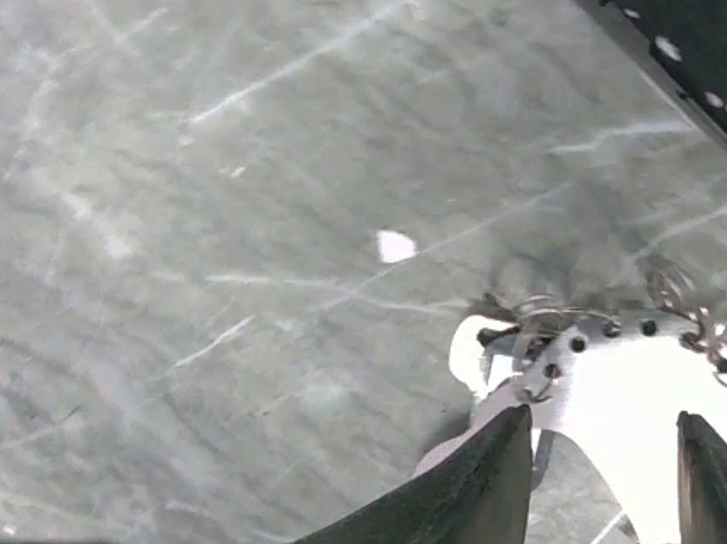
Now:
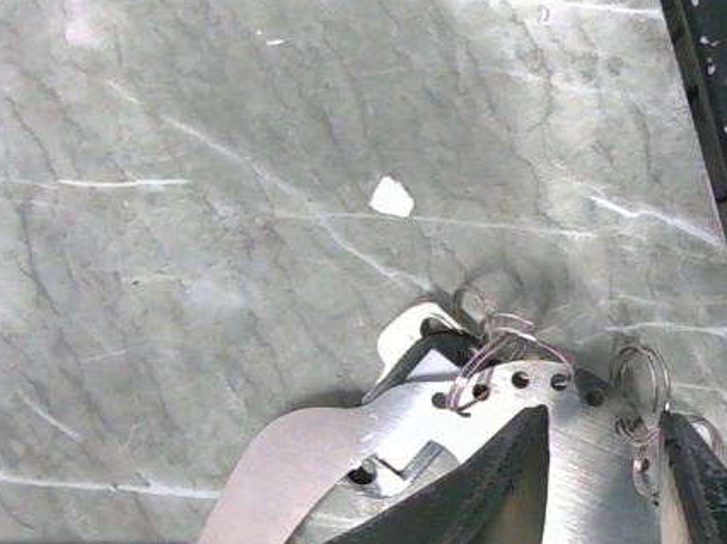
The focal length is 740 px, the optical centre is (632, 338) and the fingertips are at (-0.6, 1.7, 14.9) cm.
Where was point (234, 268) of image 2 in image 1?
[321, 366]
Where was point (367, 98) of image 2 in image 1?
[328, 174]
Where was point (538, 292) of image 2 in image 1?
[554, 259]
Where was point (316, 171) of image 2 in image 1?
[329, 257]
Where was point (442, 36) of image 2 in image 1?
[350, 85]
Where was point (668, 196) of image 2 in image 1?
[614, 110]
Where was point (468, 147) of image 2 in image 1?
[426, 168]
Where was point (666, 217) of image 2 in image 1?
[623, 129]
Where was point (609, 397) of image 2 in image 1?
[662, 321]
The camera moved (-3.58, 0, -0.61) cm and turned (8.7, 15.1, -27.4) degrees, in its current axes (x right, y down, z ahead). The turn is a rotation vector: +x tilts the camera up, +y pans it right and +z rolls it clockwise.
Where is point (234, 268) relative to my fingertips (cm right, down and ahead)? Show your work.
Same point in image 1: (321, 366)
Lens distortion: small
Corrected for the turn = (321, 366) rotated by (-8.7, -15.1, 27.4) degrees = (62, 266)
Shift in x = 62 - 234 = -172 px
Pixels from centre = 62 - 632 = -570 px
Depth = (focal length · move right - pixels from centre · move ahead) / shift = (740 · (-3.58) - (-570) · (-0.61)) / (-172) = (-2649.2 - 347.7) / (-172) = -2996.9 / (-172) = 17.4 cm
Right of the camera ≈ -9.5 cm
Down from the camera ≈ -1.7 cm
Offset = (right, down, depth) - fingertips = (-9.5, -1.7, 17.4) - (-0.6, 1.7, 14.9) = (-8.9, -3.4, 2.5) cm
If I closed now, would that point be between the fingertips? no
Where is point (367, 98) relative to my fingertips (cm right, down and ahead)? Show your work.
Same point in image 1: (328, 174)
Lens distortion: small
Corrected for the turn = (328, 174) rotated by (-8.7, -15.1, 27.4) degrees = (194, 90)
Shift in x = 194 - 367 = -173 px
Pixels from centre = 194 - 632 = -438 px
Depth = (focal length · move right - pixels from centre · move ahead) / shift = (740 · (-3.58) - (-438) · (-0.61)) / (-173) = (-2649.2 - 267.18) / (-173) = -2916.38 / (-173) = 16.9 cm
Right of the camera = (x - centre x) · depth / focal length = (367 - 632) · 16.9 / 740 = -6.1 cm
Down from the camera = (y - centre y) · depth / focal length = (98 - 338) · 16.9 / 740 = -5.5 cm
Offset = (right, down, depth) - fingertips = (-6.1, -5.5, 16.9) - (-0.6, 1.7, 14.9) = (-5.5, -7.2, 2.0) cm
If I closed now, would that point be between the fingertips? no
